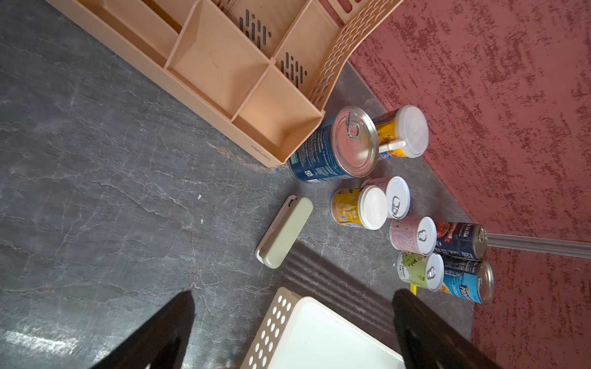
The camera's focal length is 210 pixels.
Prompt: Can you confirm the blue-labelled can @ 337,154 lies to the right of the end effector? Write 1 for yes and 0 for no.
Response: 1

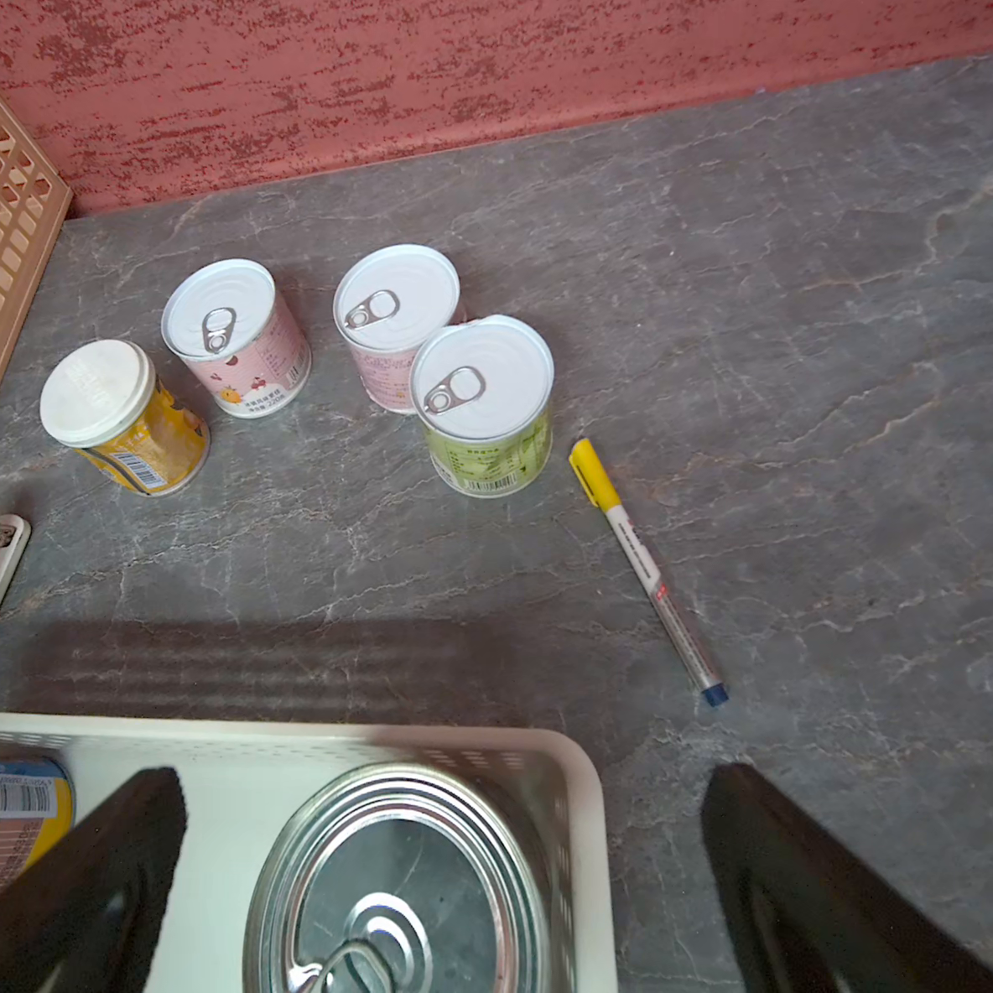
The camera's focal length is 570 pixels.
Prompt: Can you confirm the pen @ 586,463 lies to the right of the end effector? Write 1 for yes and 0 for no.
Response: 1

